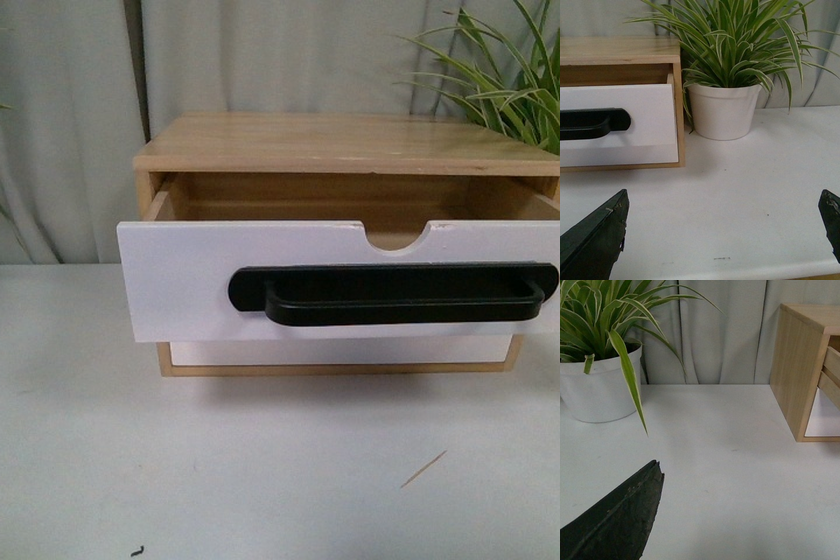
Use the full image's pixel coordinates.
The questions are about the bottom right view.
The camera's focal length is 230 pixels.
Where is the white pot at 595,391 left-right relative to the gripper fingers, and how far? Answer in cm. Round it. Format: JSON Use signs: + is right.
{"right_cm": -26}
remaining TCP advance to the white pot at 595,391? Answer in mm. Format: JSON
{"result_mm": 310}
